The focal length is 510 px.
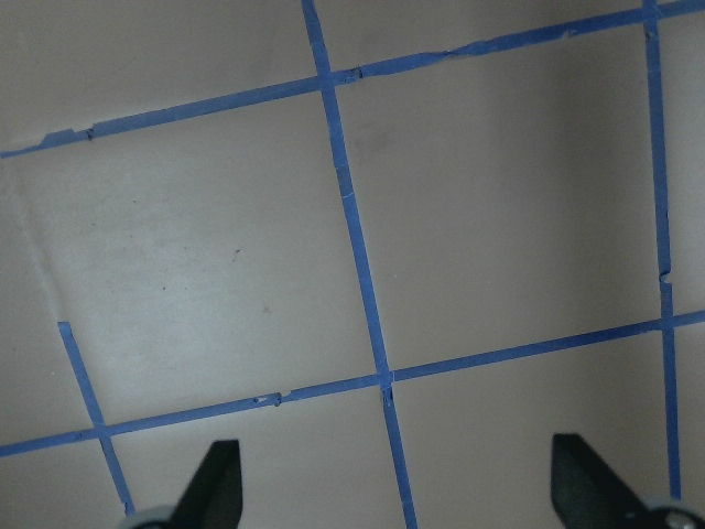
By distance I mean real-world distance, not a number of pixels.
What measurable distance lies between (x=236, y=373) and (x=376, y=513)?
0.18 m

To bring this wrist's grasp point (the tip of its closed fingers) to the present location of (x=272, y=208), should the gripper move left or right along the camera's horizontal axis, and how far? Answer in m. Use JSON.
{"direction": "left", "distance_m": 0.075}

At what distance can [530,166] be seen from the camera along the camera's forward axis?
1.287 ft

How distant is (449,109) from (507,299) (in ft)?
0.52

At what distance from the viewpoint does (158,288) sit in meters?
0.41

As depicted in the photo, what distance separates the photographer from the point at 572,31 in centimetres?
36.9

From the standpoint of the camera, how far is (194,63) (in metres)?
0.37

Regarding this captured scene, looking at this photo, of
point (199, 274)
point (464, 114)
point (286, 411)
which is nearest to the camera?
point (464, 114)

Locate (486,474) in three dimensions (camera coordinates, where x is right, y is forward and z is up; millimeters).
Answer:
(118, 458, -188)

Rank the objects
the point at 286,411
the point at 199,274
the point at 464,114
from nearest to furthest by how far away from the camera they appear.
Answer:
the point at 464,114, the point at 199,274, the point at 286,411

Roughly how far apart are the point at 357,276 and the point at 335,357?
73mm

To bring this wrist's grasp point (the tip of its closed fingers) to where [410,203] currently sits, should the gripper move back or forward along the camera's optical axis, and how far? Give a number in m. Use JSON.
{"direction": "forward", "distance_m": 0.238}

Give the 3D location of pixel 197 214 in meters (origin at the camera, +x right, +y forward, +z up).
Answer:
(-0.122, 0.398, 0.039)

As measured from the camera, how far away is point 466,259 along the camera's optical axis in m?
0.41

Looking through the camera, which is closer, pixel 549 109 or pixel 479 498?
pixel 549 109

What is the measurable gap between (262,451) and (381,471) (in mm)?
107

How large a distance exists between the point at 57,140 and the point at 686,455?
58.9 centimetres

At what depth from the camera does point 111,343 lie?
422mm

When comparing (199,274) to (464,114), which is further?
(199,274)

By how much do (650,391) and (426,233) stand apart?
0.24m

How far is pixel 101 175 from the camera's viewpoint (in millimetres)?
389

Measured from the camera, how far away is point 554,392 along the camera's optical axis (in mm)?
440

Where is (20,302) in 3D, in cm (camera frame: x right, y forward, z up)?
(-27.0, 41.2, -3.1)

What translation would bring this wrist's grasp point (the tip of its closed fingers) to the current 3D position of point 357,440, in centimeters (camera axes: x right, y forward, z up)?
(-0.9, 28.8, -9.6)

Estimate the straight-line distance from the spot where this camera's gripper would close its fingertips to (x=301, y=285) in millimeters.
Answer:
262

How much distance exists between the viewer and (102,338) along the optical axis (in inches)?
16.58
